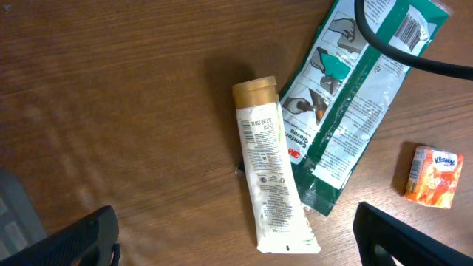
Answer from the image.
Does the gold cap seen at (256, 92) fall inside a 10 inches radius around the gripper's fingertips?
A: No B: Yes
B
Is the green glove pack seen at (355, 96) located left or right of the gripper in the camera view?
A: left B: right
B
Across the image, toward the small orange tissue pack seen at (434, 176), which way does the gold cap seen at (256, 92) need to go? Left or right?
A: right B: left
A
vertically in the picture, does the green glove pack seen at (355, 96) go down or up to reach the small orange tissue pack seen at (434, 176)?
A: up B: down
B
